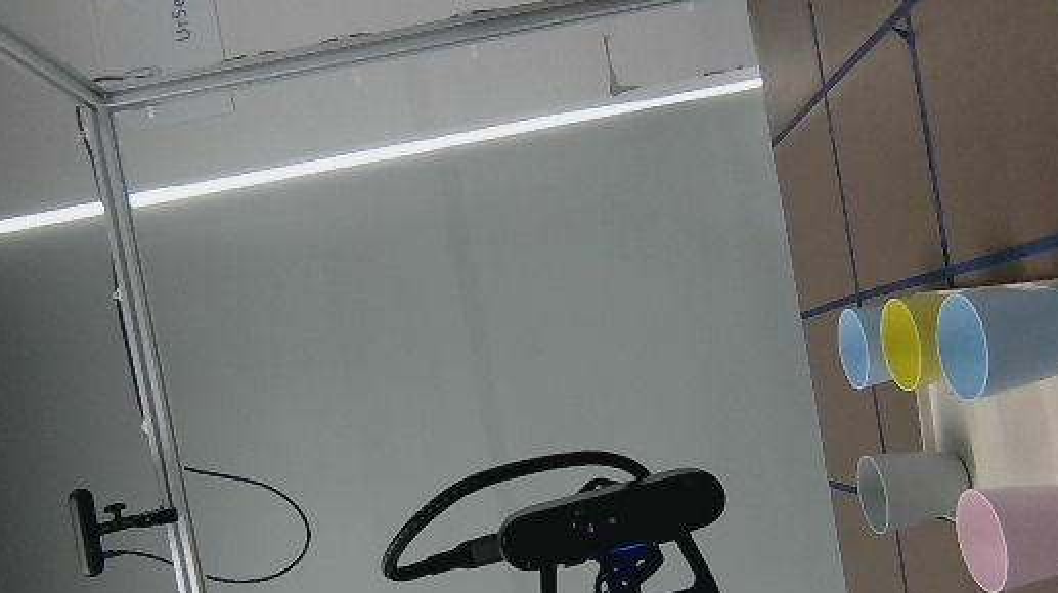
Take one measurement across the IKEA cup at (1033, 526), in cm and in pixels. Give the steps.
True size ≈ 6.5 cm
Edge pixels: (1031, 488), (1036, 580)
Size in pixels = √((1036 - 1031)² + (580 - 488)²) = 92 px
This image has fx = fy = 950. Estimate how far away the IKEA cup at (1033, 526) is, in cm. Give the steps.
Depth = focal length × true size / size in pixels = 950 × 6.5 / 92 = 67.1 cm
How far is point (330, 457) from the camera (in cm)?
230.1
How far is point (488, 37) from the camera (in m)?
1.32
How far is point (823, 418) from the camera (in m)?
1.32
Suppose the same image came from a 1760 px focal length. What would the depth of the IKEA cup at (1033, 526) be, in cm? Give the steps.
Depth = focal length × true size / size in pixels = 1760 × 6.5 / 92 = 124.3 cm
